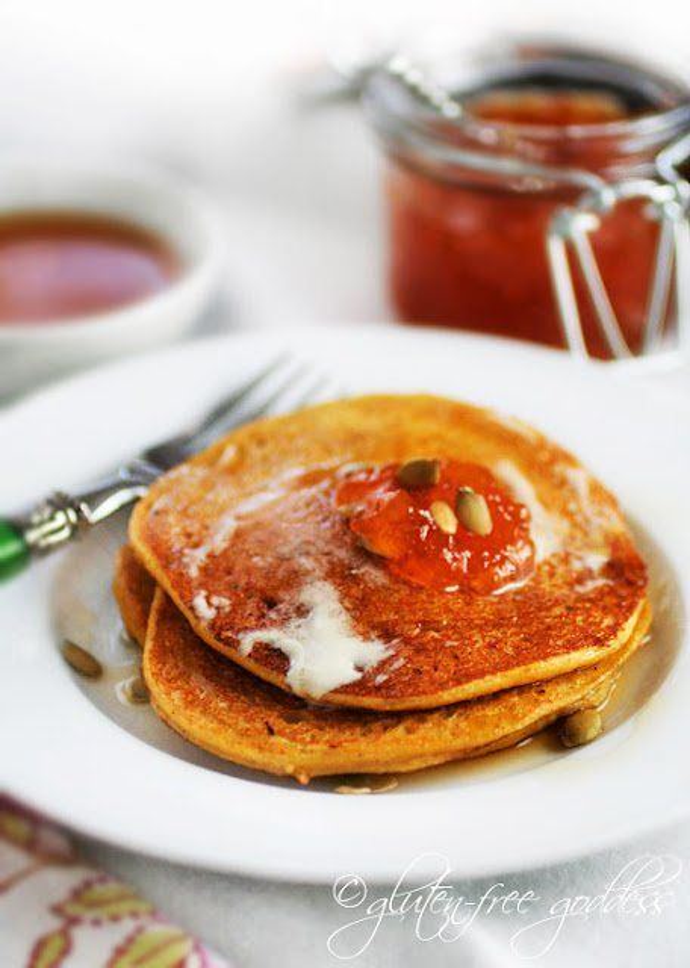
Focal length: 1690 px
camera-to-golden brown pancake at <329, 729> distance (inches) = 15.0
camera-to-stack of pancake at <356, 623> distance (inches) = 15.5
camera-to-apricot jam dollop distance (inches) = 16.1
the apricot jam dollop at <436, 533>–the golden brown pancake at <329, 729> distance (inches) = 2.3
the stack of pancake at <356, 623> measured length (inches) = 4.9
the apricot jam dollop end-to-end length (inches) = 2.0
